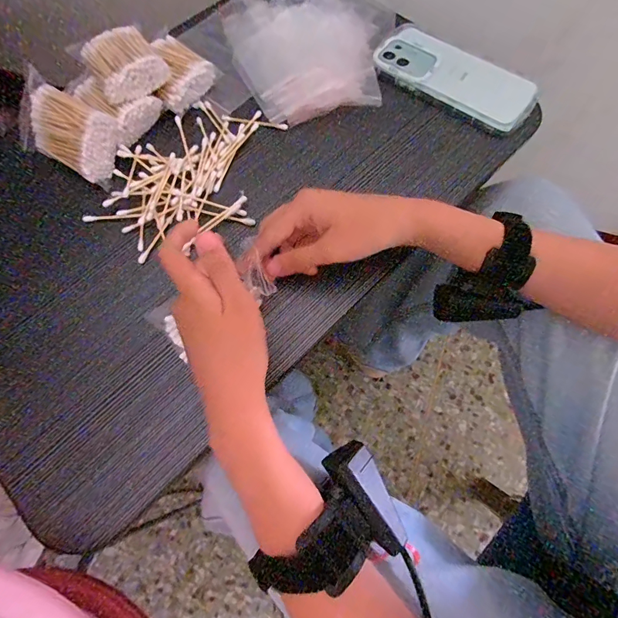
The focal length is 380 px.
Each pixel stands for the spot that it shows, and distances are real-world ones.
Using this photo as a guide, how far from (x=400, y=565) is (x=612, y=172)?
2.250ft

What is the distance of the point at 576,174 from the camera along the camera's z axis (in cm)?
65.1

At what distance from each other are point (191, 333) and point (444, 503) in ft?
2.148

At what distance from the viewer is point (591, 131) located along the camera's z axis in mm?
583

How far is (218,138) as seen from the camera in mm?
379

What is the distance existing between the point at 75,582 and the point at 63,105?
1.309 feet

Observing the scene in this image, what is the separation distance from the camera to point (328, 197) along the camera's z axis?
0.286 meters

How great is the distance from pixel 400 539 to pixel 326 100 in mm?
386

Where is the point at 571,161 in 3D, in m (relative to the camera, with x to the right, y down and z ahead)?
(0.438, -0.246, 0.637)

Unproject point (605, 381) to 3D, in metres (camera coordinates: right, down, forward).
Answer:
(0.260, 0.064, 0.334)

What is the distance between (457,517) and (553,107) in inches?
27.61

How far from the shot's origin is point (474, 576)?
30.7cm

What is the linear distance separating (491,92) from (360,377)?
1.783ft

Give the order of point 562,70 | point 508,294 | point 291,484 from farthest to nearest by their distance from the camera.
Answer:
point 562,70, point 508,294, point 291,484

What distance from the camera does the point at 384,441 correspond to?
0.747 meters

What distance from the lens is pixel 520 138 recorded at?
0.369m

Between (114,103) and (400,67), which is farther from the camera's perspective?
(400,67)

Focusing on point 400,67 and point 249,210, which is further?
point 400,67

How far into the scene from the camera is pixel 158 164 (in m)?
0.363

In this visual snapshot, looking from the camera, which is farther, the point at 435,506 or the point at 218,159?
the point at 435,506

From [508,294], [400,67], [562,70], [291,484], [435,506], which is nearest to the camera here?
[291,484]

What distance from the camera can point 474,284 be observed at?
319 millimetres

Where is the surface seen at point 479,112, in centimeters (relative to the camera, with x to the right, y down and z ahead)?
(17.0, -19.6, 37.9)
